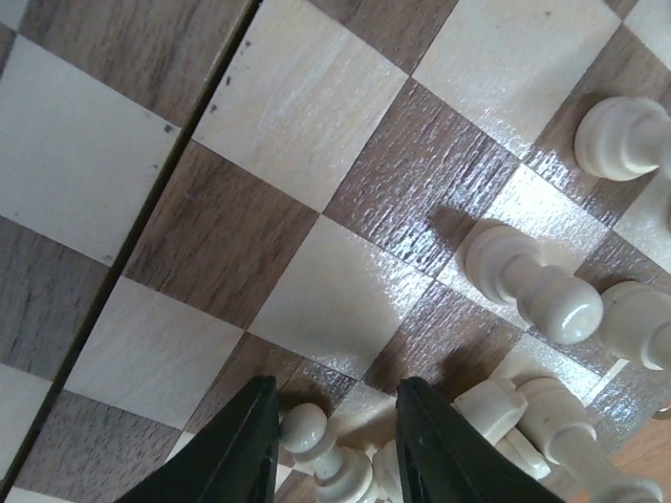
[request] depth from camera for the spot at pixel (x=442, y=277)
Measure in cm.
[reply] Approximately 9.1 cm
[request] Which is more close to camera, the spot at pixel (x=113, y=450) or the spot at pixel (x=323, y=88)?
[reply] The spot at pixel (x=323, y=88)
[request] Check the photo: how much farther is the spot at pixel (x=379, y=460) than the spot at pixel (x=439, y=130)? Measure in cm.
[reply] Approximately 2.5 cm
